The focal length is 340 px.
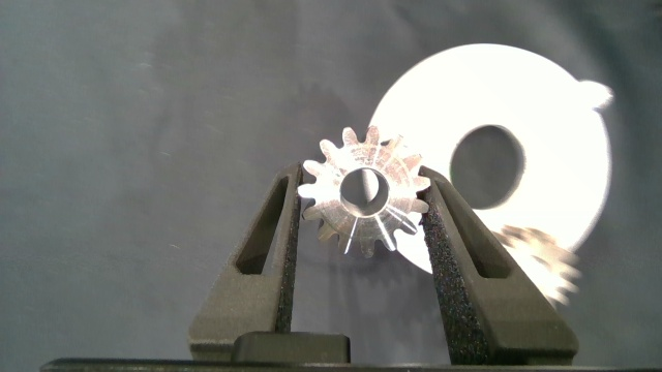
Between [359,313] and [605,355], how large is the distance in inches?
6.28

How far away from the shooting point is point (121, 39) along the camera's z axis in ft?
0.618

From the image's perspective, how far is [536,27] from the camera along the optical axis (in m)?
0.197

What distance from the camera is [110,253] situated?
0.196m

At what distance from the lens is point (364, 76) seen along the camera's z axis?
19.4cm

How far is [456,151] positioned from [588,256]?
107 mm

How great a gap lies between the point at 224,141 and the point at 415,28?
0.420 feet

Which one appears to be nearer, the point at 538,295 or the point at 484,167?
the point at 538,295

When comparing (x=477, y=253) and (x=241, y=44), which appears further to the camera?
(x=241, y=44)

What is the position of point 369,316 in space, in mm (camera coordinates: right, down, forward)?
(24, 80, 205)

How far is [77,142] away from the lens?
7.52 inches

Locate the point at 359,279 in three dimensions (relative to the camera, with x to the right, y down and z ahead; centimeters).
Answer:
(1.7, 5.7, 20.3)

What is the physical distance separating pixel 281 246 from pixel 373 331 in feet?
0.484

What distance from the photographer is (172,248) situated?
0.197 metres

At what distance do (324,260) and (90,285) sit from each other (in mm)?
139

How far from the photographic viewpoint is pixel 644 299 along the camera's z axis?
0.685ft

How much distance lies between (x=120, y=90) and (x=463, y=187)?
20.6cm

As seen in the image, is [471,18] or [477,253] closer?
[477,253]

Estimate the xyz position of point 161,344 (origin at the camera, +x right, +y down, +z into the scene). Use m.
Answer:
(-0.102, 0.096, 0.200)

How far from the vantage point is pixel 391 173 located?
0.105 meters

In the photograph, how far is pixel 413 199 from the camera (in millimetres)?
106
